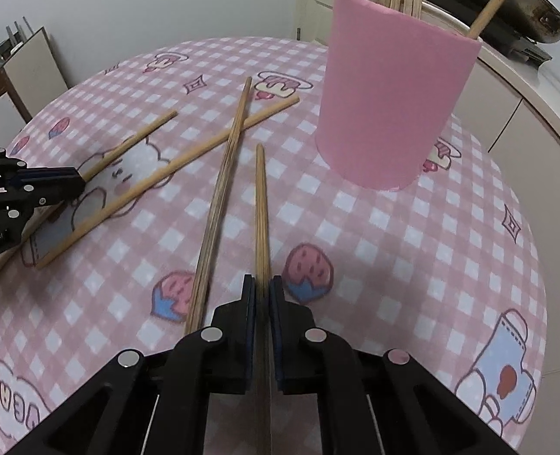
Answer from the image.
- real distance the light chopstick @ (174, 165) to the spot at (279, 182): 0.069 m.
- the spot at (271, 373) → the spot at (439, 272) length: 0.108 m.
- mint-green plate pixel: No mint-green plate visible.
